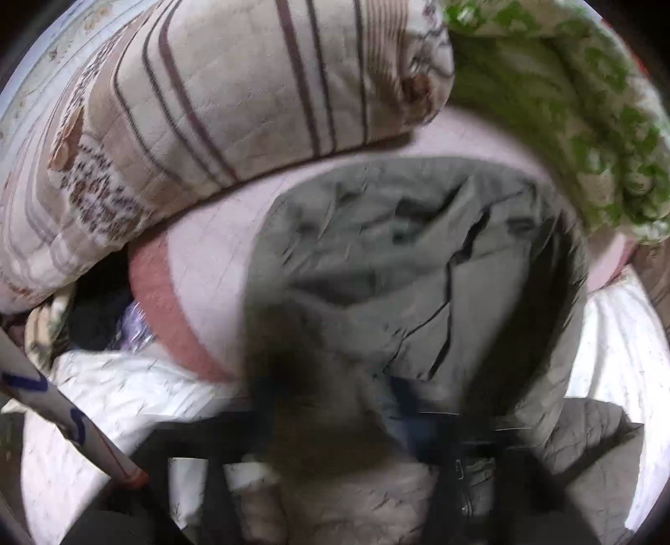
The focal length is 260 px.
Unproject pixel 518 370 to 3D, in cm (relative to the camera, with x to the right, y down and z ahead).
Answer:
(14.3, 6.2, 15.3)

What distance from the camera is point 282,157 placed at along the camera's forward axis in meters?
0.17

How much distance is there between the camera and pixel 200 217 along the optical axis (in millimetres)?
190

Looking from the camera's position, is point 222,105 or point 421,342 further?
point 421,342

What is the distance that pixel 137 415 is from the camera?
23.0 cm

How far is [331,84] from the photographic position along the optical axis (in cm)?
11.3

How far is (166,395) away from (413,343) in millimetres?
296

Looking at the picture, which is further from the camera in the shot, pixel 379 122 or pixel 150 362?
pixel 150 362

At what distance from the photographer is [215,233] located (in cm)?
19.2

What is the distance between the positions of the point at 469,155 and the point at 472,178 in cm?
9.9

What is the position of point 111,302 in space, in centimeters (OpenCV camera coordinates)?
(-32.3, 1.9, 27.5)

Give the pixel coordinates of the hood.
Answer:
(418, 260)

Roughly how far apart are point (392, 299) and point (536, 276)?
129mm

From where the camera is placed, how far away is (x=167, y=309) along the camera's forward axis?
0.21m

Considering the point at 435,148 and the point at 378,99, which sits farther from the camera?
the point at 435,148

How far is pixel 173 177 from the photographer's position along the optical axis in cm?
14.1

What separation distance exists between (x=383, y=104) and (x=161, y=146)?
144 mm

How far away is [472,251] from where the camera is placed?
0.527 feet
